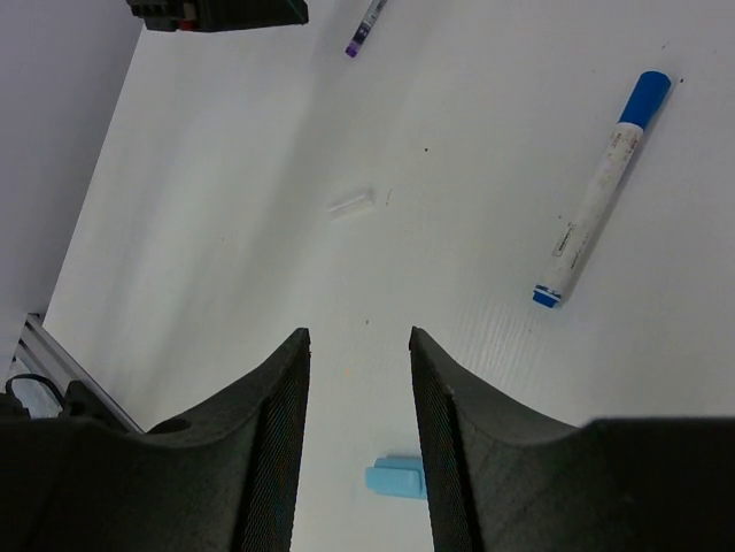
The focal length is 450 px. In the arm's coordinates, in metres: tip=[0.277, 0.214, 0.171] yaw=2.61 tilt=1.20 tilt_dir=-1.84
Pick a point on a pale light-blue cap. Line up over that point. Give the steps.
Pale light-blue cap: pixel (394, 477)
Going straight down, the gripper lands at: (505, 363)
Gap right in the picture ≈ -0.075 m
Gap up in the picture ≈ -0.070 m
Picture right, in the arm's axes = (cos(yaw), sin(yaw)) = (cos(2.61), sin(2.61)) = (-0.862, 0.507)
Picture up, in the arm's axes = (-sin(yaw), cos(yaw)) = (-0.507, -0.862)
Move = gap right × picture right + gap up × picture up = -0.075 × (-0.862, 0.507) + (-0.070) × (-0.507, -0.862) = (0.100, 0.022) m
Target = tip + move = (0.277, 0.214) + (0.100, 0.022) = (0.377, 0.236) m
Distance to move = √(0.100² + 0.022²) = 0.102 m
Lined up before moving (within 0.02 m)? 0.102 ≥ 0.02, so no
